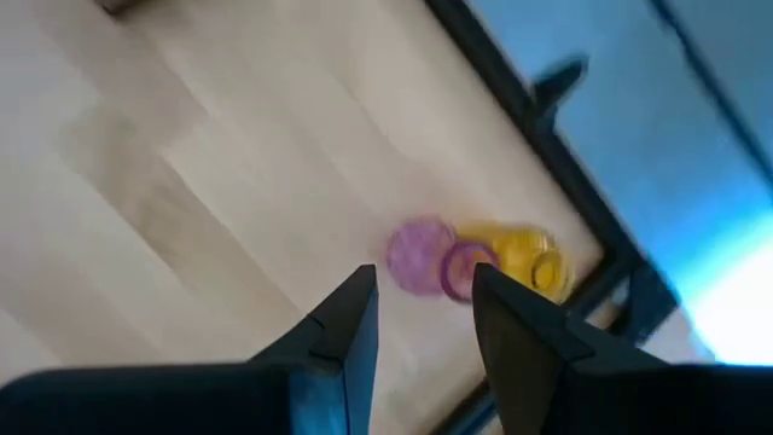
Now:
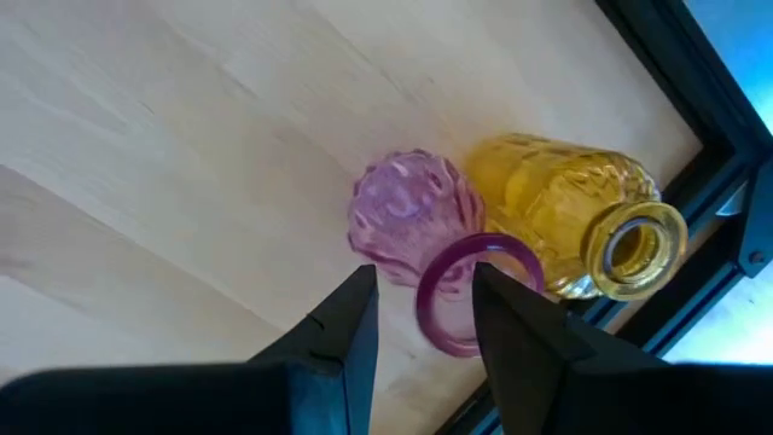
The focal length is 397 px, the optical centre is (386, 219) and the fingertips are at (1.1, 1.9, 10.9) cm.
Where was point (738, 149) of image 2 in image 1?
[619, 256]
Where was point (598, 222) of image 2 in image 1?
[528, 266]
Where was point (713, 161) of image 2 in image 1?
[608, 264]
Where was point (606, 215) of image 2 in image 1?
[533, 261]
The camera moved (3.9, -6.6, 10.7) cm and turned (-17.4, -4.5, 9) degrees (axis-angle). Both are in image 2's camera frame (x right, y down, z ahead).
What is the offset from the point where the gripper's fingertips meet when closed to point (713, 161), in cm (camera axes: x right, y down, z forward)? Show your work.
Match in image 1: (608, 264)
Lens distortion: small
Without the rotation = (608, 264) rotated by (17.4, 4.5, -9) degrees = (652, 101)
Disparity in x = 652 − 713 = -61 px
Pixels from centre = 652 − 386 = 266 px
Depth = (focal length × move right − pixels from centre × move ahead) / disparity = (397 × 3.9 − 266 × 10.7) / (-61) = (1548.3 − 2846.2) / (-61) = -1297.9 / (-61) = 21.3 cm
Right of the camera ≈ 17.8 cm
Down from the camera ≈ -3.1 cm
From the fingertips = (right, down, depth) − fingertips = (17.8, -3.1, 21.3) − (1.1, 1.9, 10.9) = (16.7, -5.0, 10.4) cm
Between the fingers? no
